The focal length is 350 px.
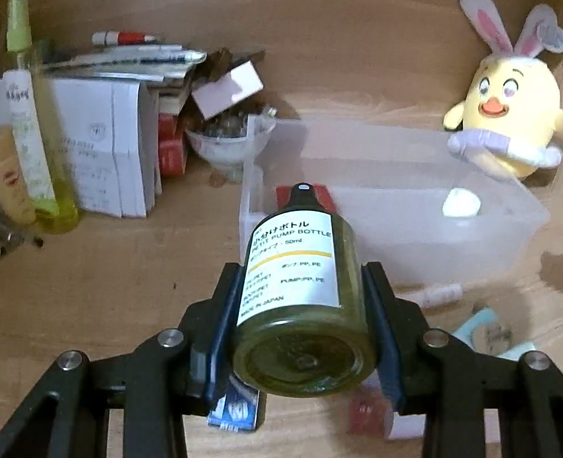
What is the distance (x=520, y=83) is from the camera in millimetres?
335

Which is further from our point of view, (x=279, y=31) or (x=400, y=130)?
(x=279, y=31)

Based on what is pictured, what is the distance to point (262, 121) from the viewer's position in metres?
0.33

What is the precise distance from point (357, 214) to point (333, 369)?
0.875 ft

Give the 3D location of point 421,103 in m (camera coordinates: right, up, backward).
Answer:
(0.210, 0.184, -0.465)

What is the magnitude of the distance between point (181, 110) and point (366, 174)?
0.22m

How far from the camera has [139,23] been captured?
0.34 metres

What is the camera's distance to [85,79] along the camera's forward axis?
0.770 feet

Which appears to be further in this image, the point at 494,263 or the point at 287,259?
the point at 494,263

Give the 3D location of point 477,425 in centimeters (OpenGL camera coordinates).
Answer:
(3.5, -3.8, -4.9)

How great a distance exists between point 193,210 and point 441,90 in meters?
0.40

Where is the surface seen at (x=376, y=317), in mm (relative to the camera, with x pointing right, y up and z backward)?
(26, -25, -91)

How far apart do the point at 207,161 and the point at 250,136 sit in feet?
0.36

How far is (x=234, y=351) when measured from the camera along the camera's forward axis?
3.46 inches

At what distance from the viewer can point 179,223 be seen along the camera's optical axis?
320mm

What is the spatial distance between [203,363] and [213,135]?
307mm

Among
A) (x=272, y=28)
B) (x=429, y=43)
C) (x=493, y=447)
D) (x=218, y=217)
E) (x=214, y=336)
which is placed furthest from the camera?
(x=429, y=43)

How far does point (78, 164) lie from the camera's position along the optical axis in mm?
282

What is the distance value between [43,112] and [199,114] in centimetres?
17.1

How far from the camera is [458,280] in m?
0.28

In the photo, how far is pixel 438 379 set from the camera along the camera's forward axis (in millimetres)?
65

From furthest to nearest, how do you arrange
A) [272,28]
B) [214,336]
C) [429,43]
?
[429,43], [272,28], [214,336]

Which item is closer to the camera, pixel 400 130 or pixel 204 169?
pixel 400 130
